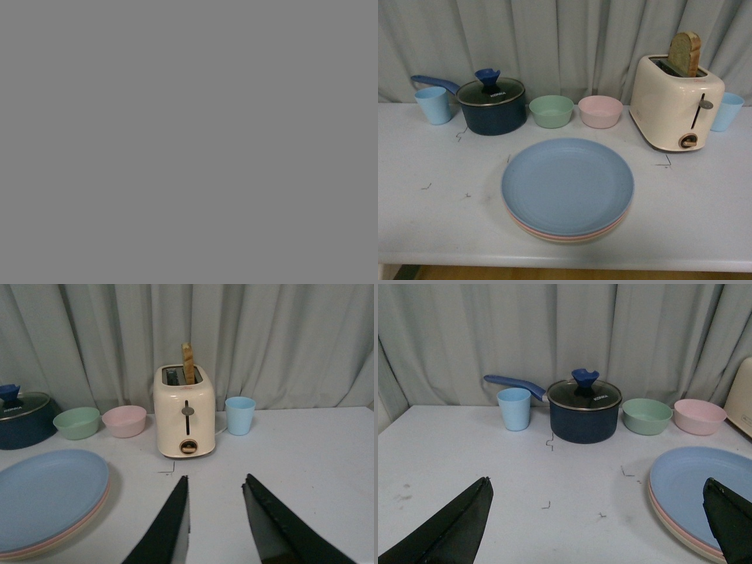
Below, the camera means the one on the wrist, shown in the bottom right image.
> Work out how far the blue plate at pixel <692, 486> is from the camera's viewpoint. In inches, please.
17.5
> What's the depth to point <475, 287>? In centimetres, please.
53.7
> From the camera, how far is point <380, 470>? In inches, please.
19.6
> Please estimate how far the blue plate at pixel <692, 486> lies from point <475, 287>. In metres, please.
0.574
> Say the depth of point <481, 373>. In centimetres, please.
64.6
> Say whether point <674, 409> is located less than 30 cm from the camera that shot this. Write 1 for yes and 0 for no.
0
